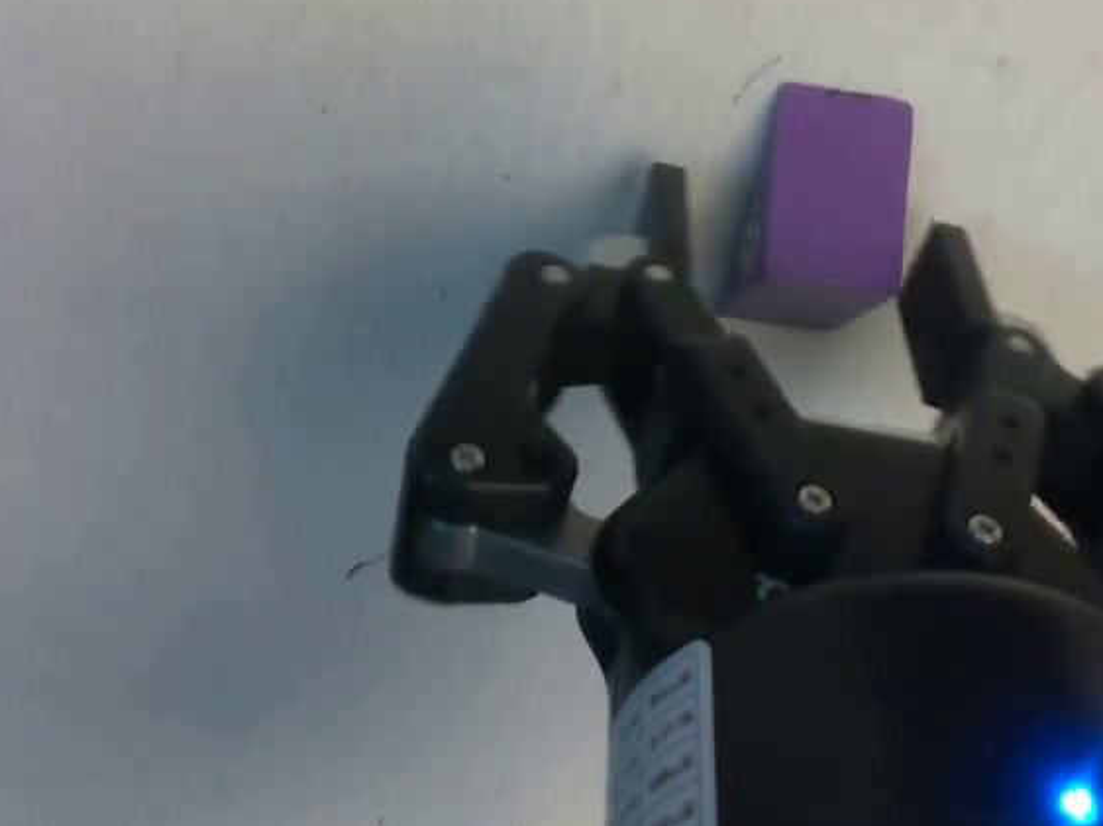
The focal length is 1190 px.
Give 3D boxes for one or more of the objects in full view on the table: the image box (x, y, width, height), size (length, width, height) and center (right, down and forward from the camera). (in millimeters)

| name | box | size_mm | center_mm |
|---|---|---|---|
| purple block | [720, 82, 193, 248] | [51, 30, 30] | [55, -38, 245] |

